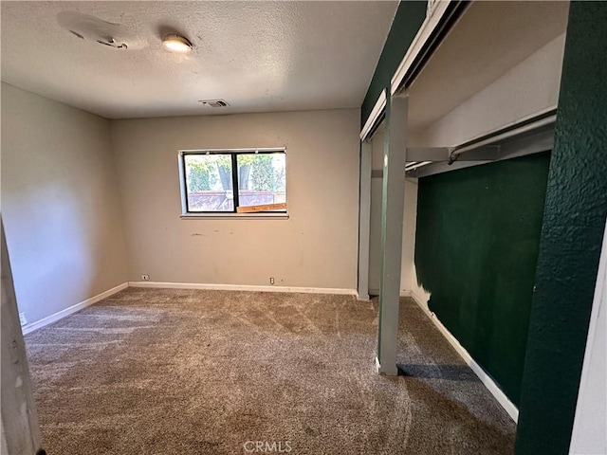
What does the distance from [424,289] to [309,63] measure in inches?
108

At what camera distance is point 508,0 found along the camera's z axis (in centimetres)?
106

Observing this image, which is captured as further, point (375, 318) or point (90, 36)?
point (375, 318)

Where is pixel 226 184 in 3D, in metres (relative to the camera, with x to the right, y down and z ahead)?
(-1.14, -0.64, 3.63)

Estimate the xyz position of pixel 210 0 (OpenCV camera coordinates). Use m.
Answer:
(-0.54, -1.30, 1.42)

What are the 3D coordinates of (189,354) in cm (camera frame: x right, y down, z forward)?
(-101, 113, 218)

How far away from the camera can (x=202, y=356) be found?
2.15m

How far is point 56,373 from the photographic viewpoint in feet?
6.43

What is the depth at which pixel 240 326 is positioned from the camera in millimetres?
2666

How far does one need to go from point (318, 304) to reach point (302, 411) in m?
1.61

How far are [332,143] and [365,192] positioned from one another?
2.64 feet

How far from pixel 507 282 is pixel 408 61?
4.93 ft

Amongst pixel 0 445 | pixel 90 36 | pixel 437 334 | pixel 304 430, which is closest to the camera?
pixel 0 445

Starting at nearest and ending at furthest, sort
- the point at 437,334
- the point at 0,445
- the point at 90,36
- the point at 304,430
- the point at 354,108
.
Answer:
the point at 0,445, the point at 304,430, the point at 90,36, the point at 437,334, the point at 354,108

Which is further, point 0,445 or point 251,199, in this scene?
point 251,199

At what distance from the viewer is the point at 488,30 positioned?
1.27 metres

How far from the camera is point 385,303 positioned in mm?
1860

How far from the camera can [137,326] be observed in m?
2.67

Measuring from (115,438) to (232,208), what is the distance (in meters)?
2.68

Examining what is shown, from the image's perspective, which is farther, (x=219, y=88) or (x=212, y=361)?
(x=219, y=88)

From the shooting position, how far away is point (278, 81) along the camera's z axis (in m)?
2.43

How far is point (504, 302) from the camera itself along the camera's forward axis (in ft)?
5.41

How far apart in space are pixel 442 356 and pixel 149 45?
134 inches
